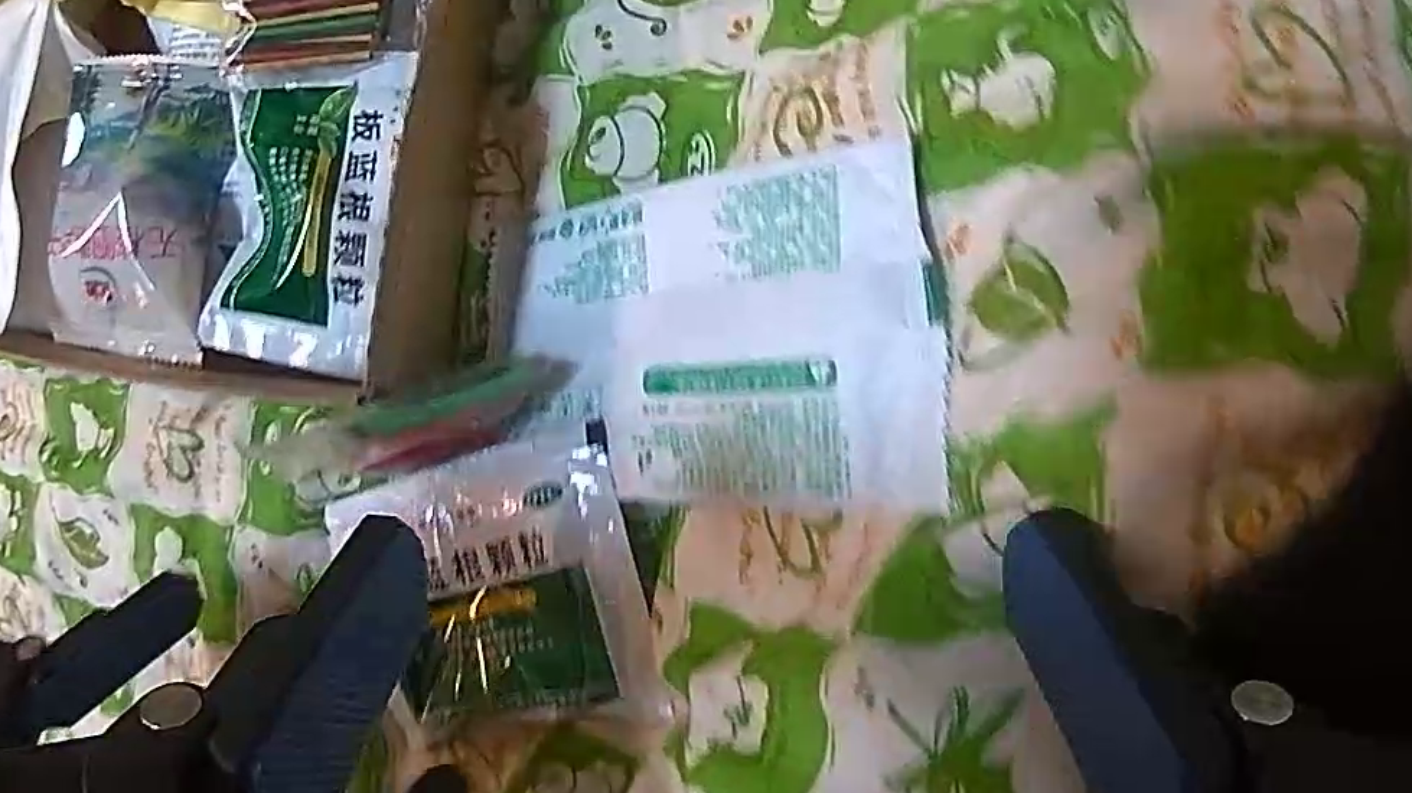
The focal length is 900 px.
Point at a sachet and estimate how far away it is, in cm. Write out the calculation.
Pixel: (746, 339)
Opposite edges: (700, 178), (760, 505)
Size in the image = √((760 − 700)² + (505 − 178)²) = 332 px
Physical size ≈ 6.6 cm
Depth = focal length × physical size ÷ size in the image = 900 × 6.6 ÷ 332 = 17.9 cm
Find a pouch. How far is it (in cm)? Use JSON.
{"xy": [517, 597], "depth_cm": 18.6}
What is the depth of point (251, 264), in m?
0.208
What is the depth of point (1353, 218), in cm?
10.6
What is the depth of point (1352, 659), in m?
0.080
